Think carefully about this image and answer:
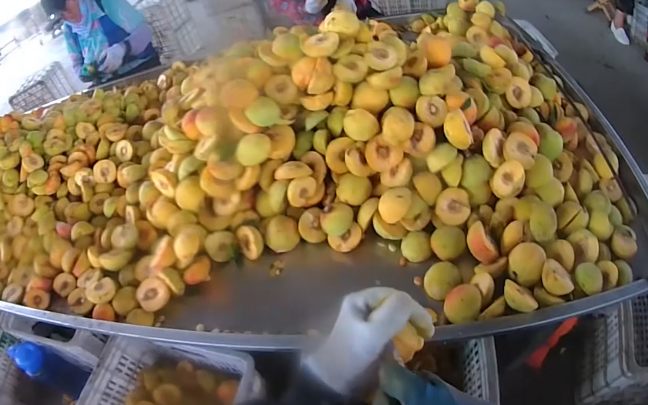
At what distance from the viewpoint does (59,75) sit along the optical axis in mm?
1799

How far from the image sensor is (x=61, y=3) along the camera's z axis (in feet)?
3.572

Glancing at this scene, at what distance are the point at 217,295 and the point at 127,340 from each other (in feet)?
1.088

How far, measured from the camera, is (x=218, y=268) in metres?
0.672

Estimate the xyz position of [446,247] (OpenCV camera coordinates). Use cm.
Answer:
(20.0, 7.2, 57.0)

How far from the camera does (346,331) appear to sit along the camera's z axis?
0.368 m

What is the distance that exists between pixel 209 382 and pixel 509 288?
63.3 cm

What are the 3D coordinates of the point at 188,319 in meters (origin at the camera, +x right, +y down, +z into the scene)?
(-0.227, 0.208, 0.588)

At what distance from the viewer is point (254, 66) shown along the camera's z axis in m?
0.632

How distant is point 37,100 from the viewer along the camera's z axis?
171.0 centimetres

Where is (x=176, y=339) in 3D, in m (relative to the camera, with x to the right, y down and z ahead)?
(-0.225, 0.225, 0.530)

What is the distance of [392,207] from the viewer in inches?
23.57

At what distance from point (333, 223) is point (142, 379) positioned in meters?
0.617

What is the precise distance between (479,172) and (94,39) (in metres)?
1.655

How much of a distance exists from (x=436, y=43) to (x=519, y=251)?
16.29 inches

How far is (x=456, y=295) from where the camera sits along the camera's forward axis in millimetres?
492

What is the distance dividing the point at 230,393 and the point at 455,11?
1195 mm

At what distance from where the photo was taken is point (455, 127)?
0.553 m
